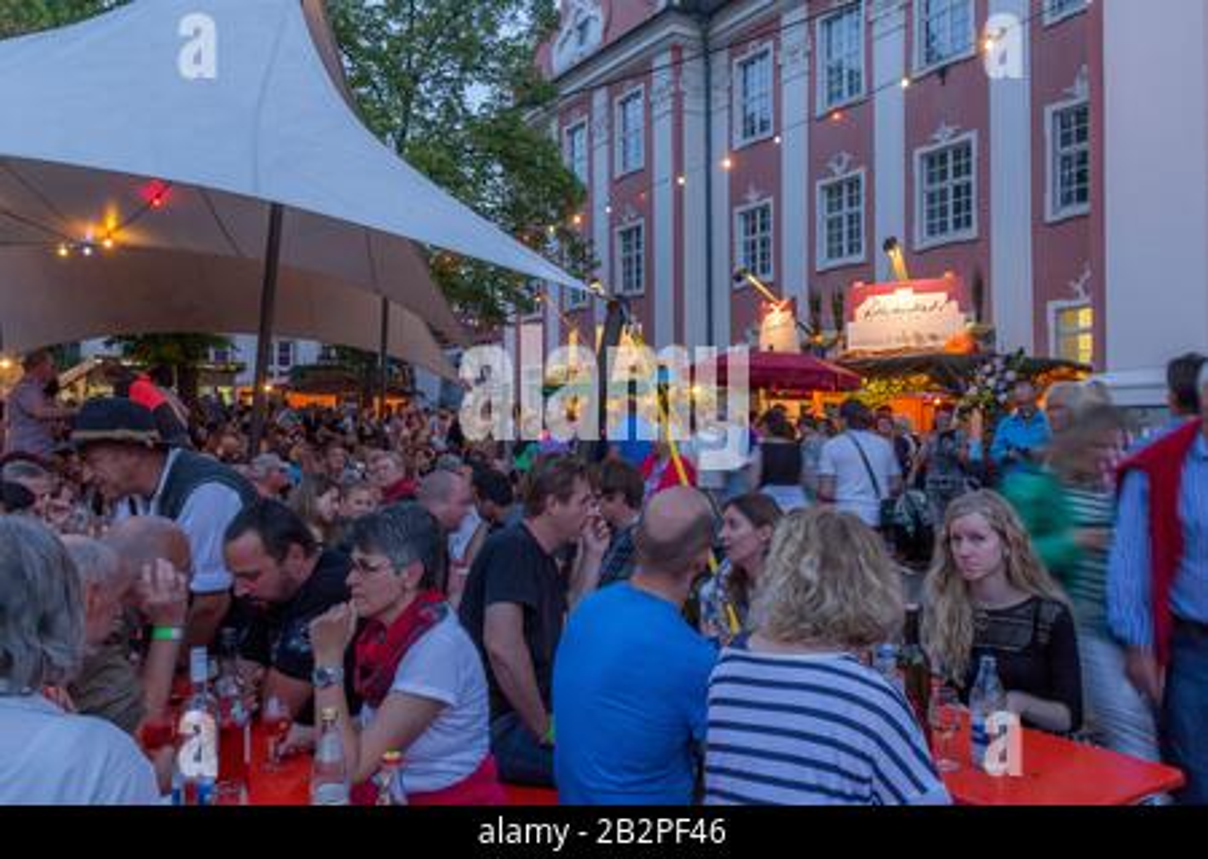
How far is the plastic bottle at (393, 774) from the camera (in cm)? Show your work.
Opposite edges: (388, 751), (391, 805)
Physical size ≈ 12.7 cm
Apparent size = √((391 - 388)² + (805 - 751)²) = 54 px
Focal length ≈ 1090 px
Distance from the camera = focal length · physical size / apparent size = 1090 · 12.7 / 54 = 256.4 cm
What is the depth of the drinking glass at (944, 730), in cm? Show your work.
Opposite edges: (947, 687), (942, 771)
Physical size ≈ 26.7 cm
Apparent size = √((947 - 942)² + (771 - 687)²) = 84 px
Distance from the camera = focal length · physical size / apparent size = 1090 · 26.7 / 84 = 346.5 cm
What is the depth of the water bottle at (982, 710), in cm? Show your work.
Opposite edges: (983, 653), (983, 770)
Physical size ≈ 37.0 cm
Apparent size = 770 - 653 = 117 px
Distance from the camera = focal length · physical size / apparent size = 1090 · 37.0 / 117 = 344.7 cm
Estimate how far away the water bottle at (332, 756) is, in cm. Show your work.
Opposite edges: (329, 708), (329, 805)
Physical size ≈ 23.9 cm
Apparent size = 805 - 708 = 97 px
Distance from the camera = focal length · physical size / apparent size = 1090 · 23.9 / 97 = 268.6 cm
